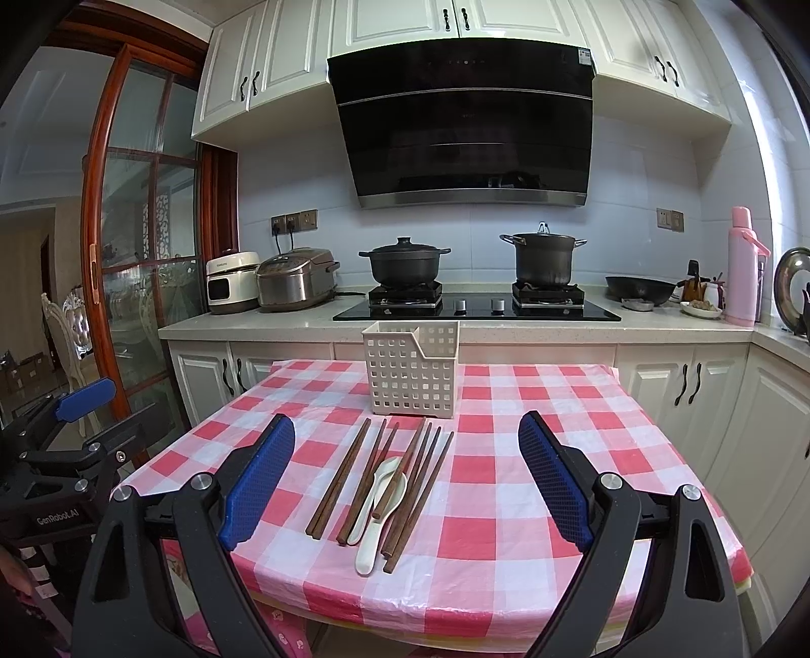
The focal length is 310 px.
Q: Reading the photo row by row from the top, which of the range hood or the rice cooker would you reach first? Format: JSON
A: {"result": "the range hood"}
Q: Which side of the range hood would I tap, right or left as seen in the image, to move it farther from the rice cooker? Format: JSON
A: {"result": "left"}
